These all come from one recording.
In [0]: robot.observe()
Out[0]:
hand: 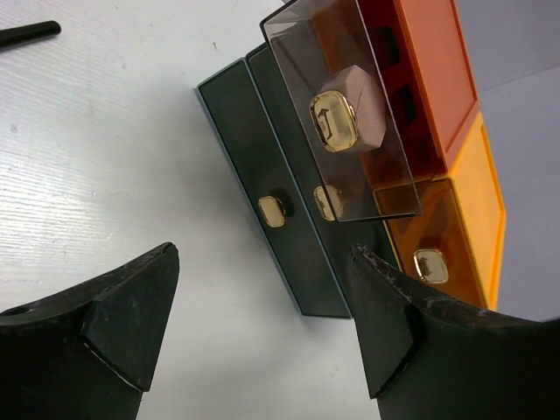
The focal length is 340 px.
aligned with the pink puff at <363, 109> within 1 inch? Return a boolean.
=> False
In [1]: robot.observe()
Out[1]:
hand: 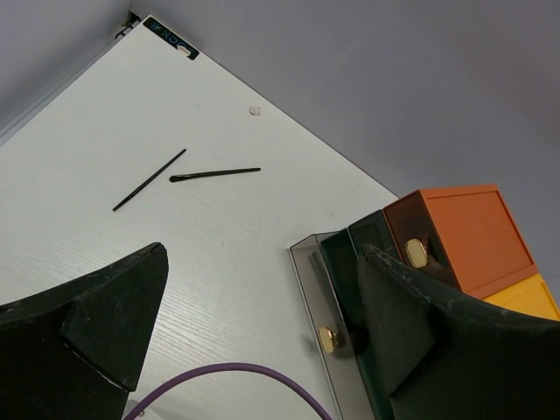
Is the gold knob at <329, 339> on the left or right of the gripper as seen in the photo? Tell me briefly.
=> Relative to the gripper, the gold knob at <329, 339> is on the right.
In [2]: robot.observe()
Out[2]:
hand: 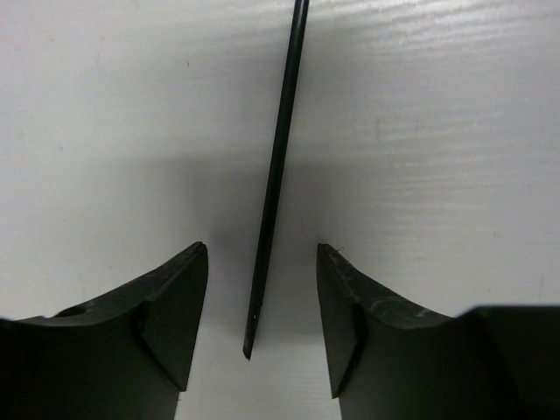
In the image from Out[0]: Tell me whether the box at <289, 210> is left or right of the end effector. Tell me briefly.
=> To center on the box at <289, 210>, the arm must translate right.
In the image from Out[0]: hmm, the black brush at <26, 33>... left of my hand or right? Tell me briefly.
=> The lateral correction needed for the black brush at <26, 33> is to the left.
